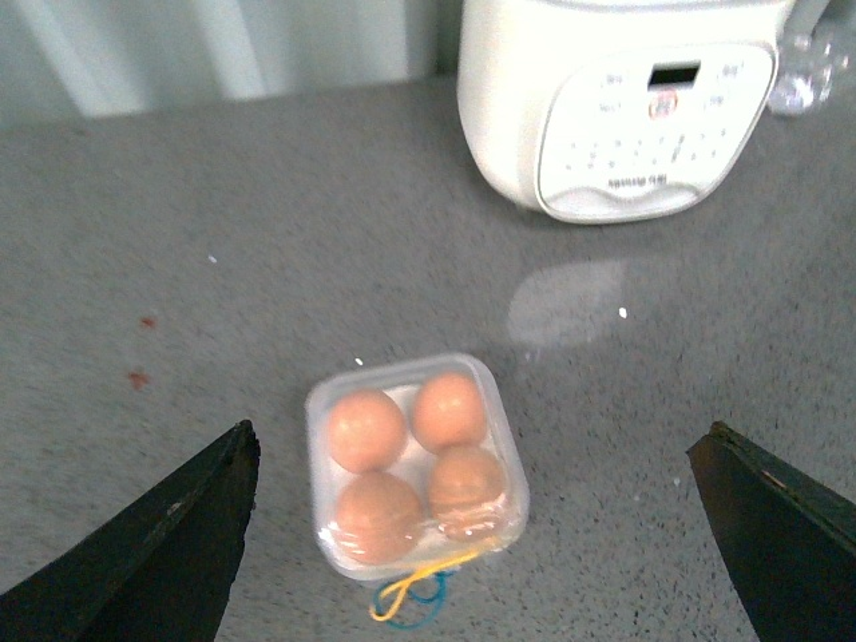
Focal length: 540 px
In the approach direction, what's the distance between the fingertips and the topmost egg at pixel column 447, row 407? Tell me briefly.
That'd be 0.136 m.
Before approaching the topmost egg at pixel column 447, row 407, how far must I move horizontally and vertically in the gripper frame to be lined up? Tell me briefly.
Go 0.002 m right and 0.099 m down.
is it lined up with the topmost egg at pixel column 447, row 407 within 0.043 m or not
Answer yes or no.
No.
